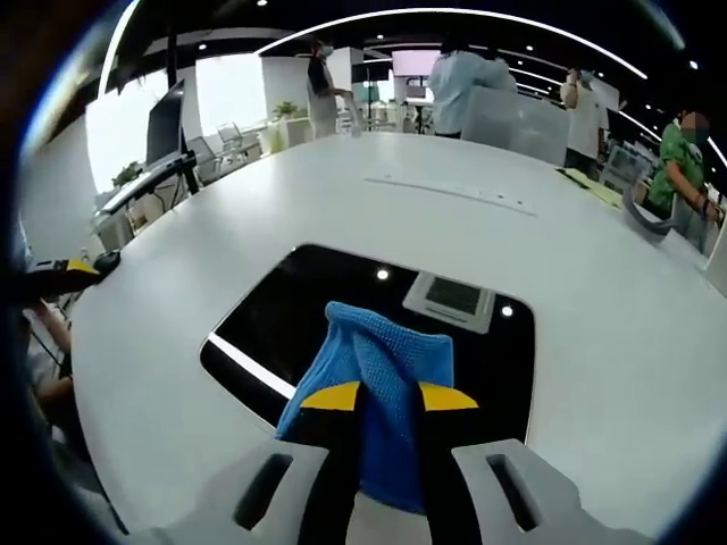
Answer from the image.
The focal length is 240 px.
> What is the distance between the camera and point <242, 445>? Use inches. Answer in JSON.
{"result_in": 4}
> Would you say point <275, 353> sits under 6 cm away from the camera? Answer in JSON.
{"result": false}
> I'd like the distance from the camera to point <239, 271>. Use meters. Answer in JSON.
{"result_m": 0.22}
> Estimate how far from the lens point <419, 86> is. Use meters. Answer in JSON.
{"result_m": 2.14}
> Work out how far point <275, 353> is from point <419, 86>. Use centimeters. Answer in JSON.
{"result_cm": 312}
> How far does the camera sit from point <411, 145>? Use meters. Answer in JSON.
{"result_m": 0.63}
